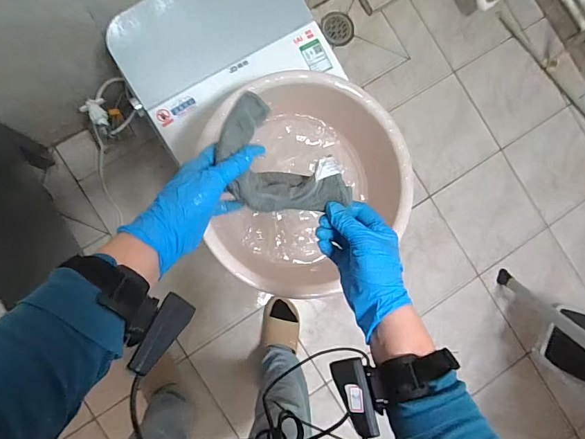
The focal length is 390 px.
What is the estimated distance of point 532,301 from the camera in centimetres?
123.0

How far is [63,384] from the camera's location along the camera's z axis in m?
0.248

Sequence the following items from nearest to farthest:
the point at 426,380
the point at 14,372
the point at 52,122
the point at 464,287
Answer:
1. the point at 14,372
2. the point at 426,380
3. the point at 52,122
4. the point at 464,287

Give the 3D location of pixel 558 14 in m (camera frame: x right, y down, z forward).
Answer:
(0.805, -0.623, 1.251)

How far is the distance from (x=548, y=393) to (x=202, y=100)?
1396mm

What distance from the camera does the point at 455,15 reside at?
1.312 metres

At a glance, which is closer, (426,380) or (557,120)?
(426,380)

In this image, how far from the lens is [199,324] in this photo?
1146mm

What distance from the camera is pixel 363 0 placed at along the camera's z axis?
1.253 metres

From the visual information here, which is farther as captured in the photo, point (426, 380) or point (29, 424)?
point (426, 380)

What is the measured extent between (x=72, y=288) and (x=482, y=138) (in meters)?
1.327

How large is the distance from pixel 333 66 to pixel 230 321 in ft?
2.529

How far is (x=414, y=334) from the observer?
37.6 centimetres

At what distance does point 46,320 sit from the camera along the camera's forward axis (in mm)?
239

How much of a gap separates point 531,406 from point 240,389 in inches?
38.08

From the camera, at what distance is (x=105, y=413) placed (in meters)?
1.104

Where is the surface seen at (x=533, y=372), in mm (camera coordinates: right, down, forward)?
(784, 502, 1339)

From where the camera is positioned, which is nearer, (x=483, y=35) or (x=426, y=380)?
(x=426, y=380)

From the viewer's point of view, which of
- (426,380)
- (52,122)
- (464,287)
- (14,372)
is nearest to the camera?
(14,372)

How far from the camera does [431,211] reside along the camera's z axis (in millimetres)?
1284

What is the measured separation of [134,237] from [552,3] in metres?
1.476

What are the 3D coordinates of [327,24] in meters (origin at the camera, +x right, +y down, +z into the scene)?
(0.108, -0.627, 1.268)

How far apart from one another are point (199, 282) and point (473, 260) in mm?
888
